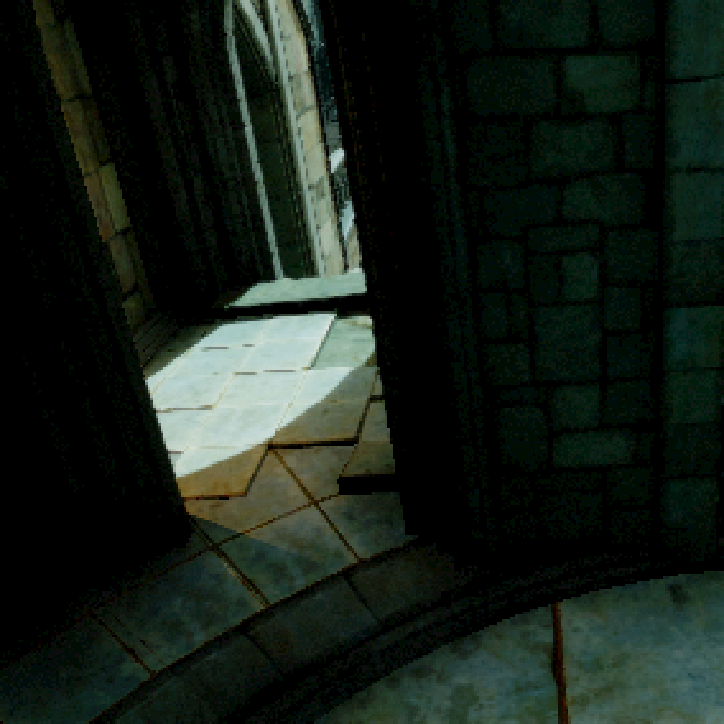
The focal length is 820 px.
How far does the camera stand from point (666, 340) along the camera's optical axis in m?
4.60

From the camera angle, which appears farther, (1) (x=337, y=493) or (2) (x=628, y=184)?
(1) (x=337, y=493)

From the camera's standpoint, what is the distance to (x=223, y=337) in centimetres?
1031

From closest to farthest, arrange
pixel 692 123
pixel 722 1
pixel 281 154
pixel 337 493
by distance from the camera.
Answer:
pixel 722 1, pixel 692 123, pixel 337 493, pixel 281 154

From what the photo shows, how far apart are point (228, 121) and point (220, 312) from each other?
2419mm

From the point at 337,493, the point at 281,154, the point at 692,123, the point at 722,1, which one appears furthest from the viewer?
the point at 281,154

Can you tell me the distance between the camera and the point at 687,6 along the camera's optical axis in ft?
12.6

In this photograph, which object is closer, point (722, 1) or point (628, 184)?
point (722, 1)

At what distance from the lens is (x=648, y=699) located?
4.40 metres

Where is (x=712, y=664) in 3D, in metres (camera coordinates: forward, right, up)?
(4.53, 2.08, -1.80)

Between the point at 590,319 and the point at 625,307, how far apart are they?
0.22 meters

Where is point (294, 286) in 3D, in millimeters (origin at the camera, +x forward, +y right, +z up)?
(11155, -829, 988)

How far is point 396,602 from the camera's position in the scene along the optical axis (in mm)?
5456

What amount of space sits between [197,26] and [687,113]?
770 centimetres

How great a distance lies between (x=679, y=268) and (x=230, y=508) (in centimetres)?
412

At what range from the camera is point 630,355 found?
475 cm

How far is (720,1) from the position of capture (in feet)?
12.5

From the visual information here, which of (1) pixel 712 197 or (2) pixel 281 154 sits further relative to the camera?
(2) pixel 281 154

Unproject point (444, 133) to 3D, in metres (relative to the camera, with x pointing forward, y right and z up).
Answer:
(4.30, 0.45, 1.19)

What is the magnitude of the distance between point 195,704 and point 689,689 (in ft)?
9.52

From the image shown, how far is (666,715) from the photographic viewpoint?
4.28m

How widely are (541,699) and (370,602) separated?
4.56ft

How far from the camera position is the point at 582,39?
13.3 feet
